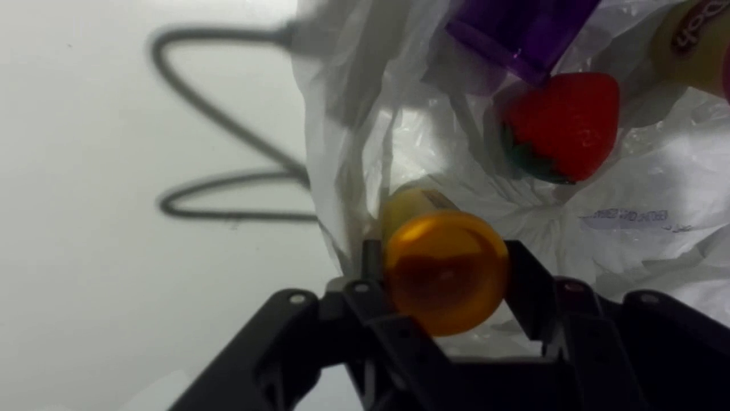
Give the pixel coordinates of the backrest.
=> no backrest in view
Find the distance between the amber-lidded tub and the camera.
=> 0.158 m
